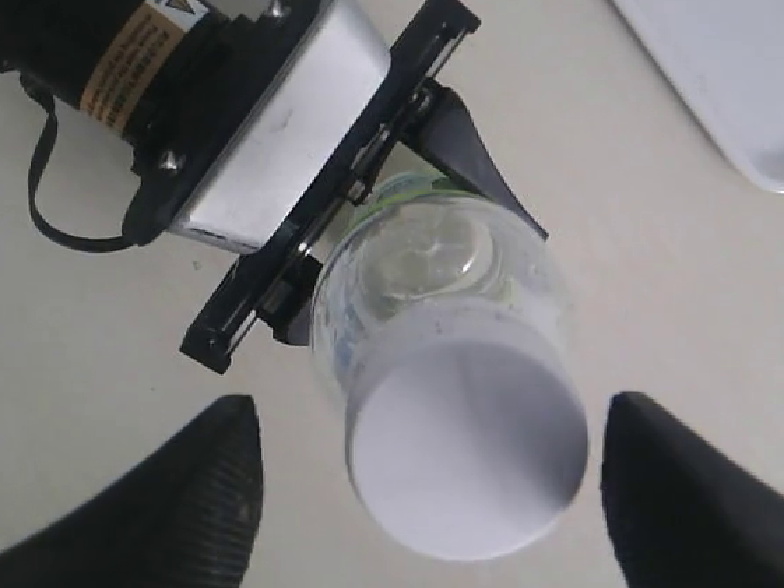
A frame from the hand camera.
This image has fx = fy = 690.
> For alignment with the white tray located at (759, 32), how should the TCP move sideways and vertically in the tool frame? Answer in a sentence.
Lining the jaws up with the white tray requires a translation of 17.2 cm to the right and 5.5 cm up.
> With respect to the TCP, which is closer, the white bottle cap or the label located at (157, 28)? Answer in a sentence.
Between the white bottle cap and the label located at (157, 28), the closer to the fingers is the white bottle cap.
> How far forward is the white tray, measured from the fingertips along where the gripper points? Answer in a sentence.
Along the tool axis, the white tray sits beyond the tool tip by 27.0 cm.
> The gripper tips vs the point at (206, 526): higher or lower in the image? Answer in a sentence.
The gripper tips are higher in the image.
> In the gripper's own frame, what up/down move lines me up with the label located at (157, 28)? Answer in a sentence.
In the tool frame, the vertical correction needed to align with the label located at (157, 28) is 6.3 cm up.
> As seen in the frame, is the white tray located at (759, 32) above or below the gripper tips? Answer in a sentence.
The white tray located at (759, 32) appears above the gripper tips in the frame.
